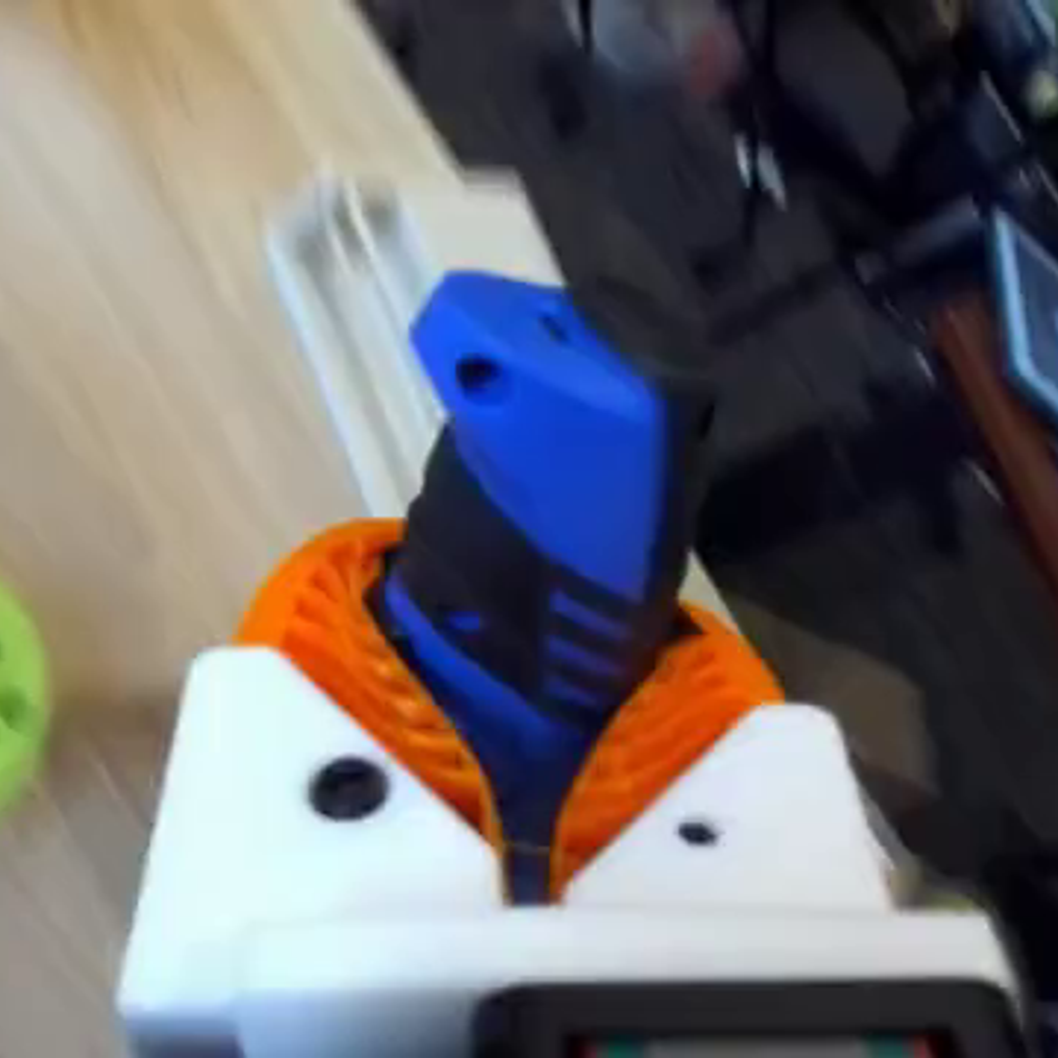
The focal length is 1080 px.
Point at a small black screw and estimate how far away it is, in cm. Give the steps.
Position in the image: (348, 789)
Endpoints: (310, 790), (386, 790)
Apparent size = 386 - 310 = 76 px
Physical size: about 1.1 cm
Depth = focal length * physical size / apparent size = 1080 * 1.1 / 76 = 15.6 cm
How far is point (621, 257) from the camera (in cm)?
231.4
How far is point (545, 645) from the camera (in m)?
0.149
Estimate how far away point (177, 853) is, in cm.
13.2
